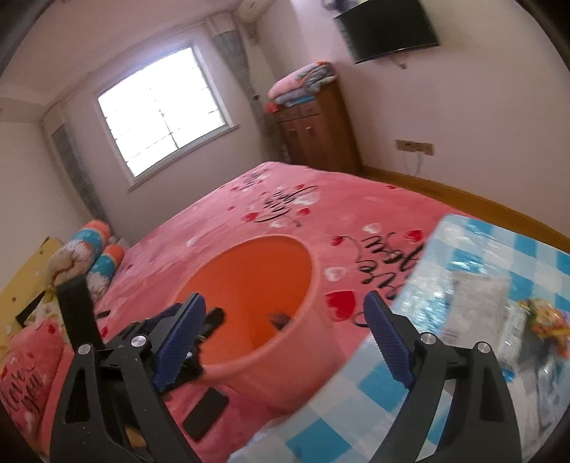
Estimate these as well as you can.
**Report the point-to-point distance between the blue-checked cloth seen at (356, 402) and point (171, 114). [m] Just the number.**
2.95

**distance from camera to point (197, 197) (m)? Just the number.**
2.49

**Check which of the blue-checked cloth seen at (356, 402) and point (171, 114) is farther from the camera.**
point (171, 114)

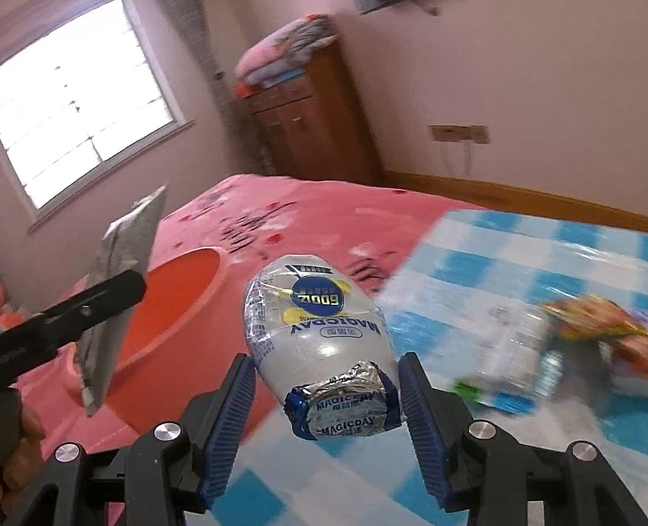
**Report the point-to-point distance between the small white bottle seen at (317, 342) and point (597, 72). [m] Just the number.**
1.41

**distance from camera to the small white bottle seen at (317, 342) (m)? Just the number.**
0.11

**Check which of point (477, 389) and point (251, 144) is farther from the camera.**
point (251, 144)

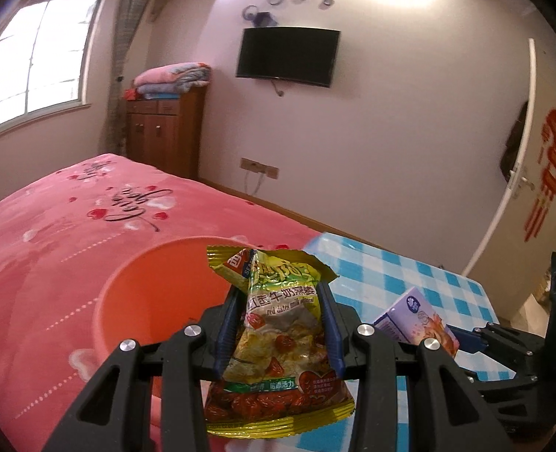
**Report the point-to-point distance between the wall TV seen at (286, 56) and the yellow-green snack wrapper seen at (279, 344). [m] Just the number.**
1.63

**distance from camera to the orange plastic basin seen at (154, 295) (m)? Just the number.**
0.25

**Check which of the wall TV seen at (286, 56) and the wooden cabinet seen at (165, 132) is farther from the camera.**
wooden cabinet

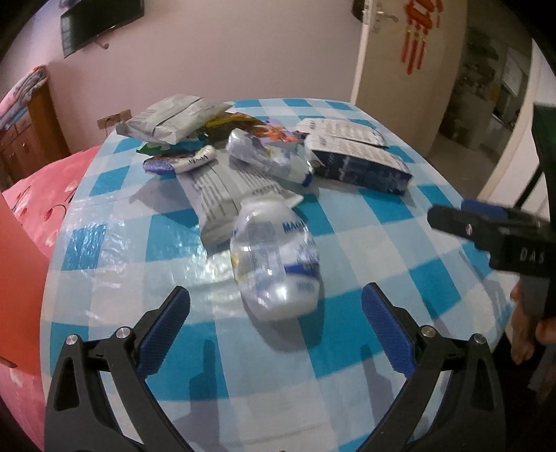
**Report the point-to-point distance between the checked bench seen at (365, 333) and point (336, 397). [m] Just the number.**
0.05

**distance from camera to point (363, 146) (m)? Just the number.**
0.24

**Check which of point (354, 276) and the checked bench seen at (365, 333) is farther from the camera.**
point (354, 276)

